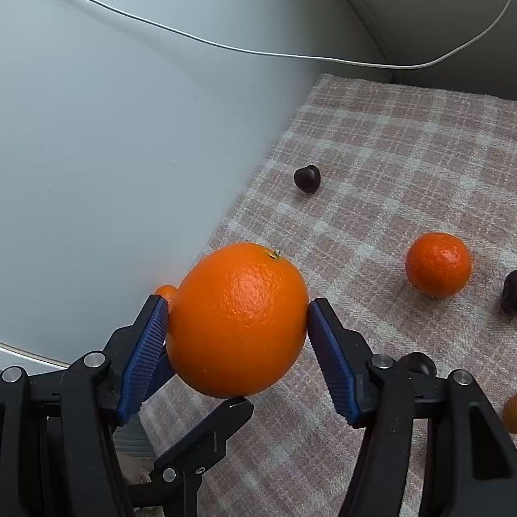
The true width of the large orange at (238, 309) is 57 mm.
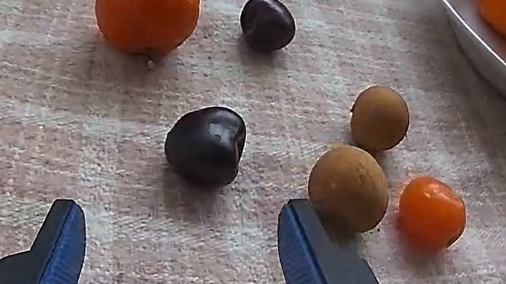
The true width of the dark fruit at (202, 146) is 25 mm.
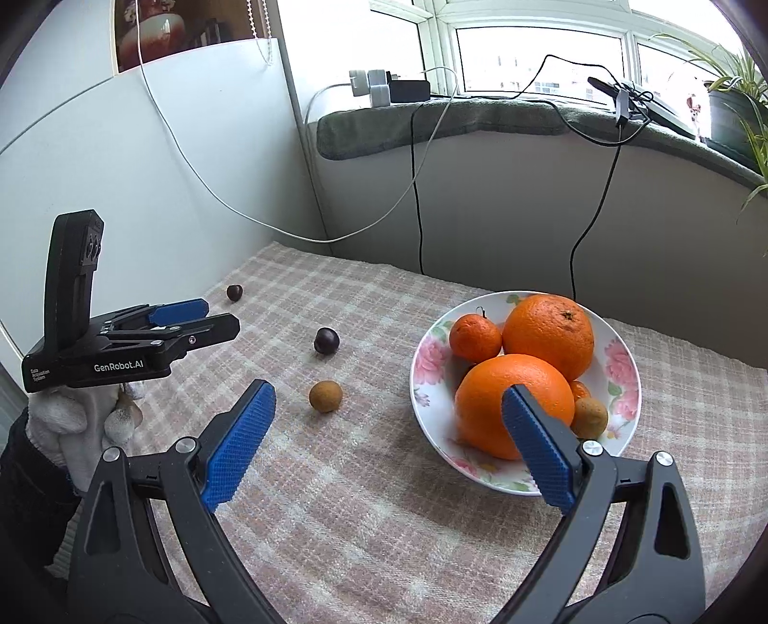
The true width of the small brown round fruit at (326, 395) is 27 mm.
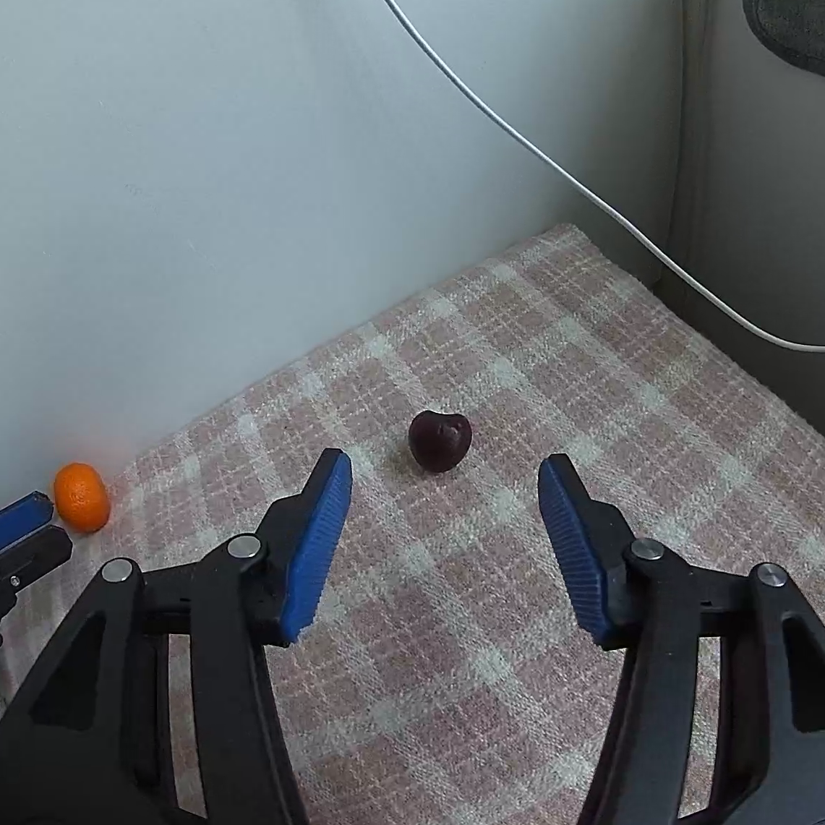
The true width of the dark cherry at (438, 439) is 23 mm.
